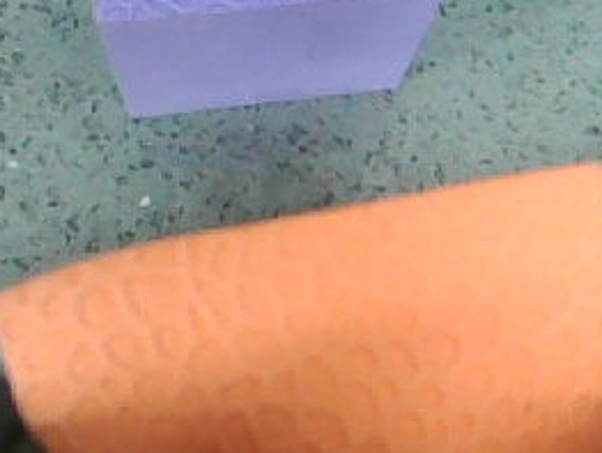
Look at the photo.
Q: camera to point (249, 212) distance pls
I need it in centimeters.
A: 24.2 cm
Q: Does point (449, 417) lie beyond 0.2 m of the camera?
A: no
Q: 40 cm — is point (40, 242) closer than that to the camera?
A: yes
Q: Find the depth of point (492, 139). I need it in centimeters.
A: 24.8 cm
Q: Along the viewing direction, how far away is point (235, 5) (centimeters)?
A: 18.7 cm
